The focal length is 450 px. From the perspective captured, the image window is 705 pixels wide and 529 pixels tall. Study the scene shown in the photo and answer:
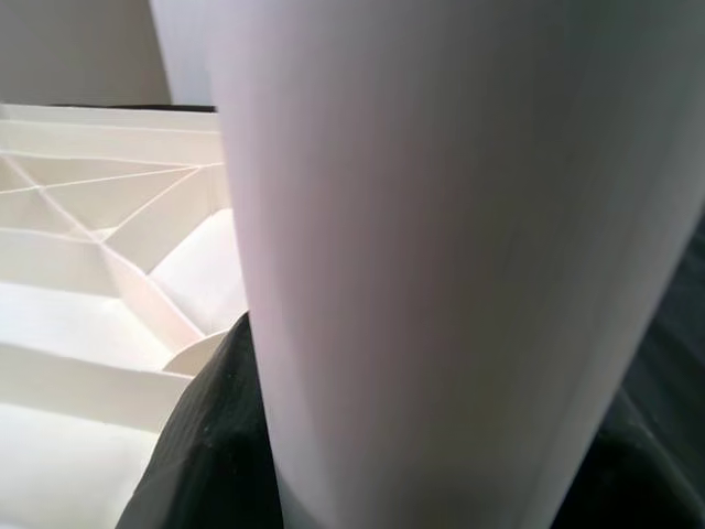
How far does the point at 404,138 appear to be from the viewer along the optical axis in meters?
0.046

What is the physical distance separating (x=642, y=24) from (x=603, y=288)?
2.8 centimetres

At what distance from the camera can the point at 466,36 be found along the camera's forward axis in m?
0.042

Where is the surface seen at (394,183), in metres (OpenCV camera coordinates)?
(0.005, -0.008, 0.048)

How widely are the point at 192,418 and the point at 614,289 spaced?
0.057 metres

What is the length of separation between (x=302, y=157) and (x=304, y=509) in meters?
0.048

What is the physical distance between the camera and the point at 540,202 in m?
0.047

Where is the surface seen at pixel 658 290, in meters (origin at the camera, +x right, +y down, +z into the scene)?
(0.042, 0.005, 0.061)

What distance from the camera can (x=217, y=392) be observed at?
6.2 centimetres

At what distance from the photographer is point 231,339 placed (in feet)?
0.231

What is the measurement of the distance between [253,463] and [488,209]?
0.045 m

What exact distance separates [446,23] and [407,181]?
1.5cm

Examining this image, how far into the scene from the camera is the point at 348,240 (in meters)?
0.052

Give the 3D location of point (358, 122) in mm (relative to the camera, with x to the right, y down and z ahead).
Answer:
(1, -14, 47)

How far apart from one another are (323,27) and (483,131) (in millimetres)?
19

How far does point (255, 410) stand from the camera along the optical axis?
0.061 metres

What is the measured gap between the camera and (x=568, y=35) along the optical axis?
41 millimetres

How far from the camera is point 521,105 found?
1.71 inches
